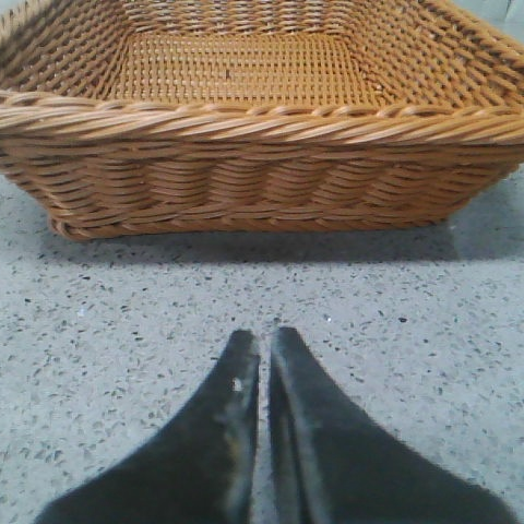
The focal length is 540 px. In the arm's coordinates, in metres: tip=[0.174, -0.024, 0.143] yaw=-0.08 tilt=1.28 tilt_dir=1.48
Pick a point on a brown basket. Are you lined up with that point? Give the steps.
Brown basket: pixel (154, 115)
Where the gripper would land if lowered vertically: (249, 485)
Offset right in the picture ≈ -0.035 m
Offset up in the picture ≈ 0.080 m
Picture right, in the arm's axes = (cos(yaw), sin(yaw)) = (cos(-0.08), sin(-0.08)) = (0.997, -0.080)
Picture up, in the arm's axes = (-sin(yaw), cos(yaw)) = (0.080, 0.997)
Move = offset right · picture right + offset up · picture up = -0.035 · (0.997, -0.080) + 0.080 · (0.080, 0.997) = (-0.028, 0.083) m
Goal = tip + move = (0.174, -0.024) + (-0.028, 0.083) = (0.146, 0.059) m
Distance to move = √((-0.028)² + 0.083²) = 0.088 m
Lined up (within 0.02 m)? 0.088 ≥ 0.02, so no
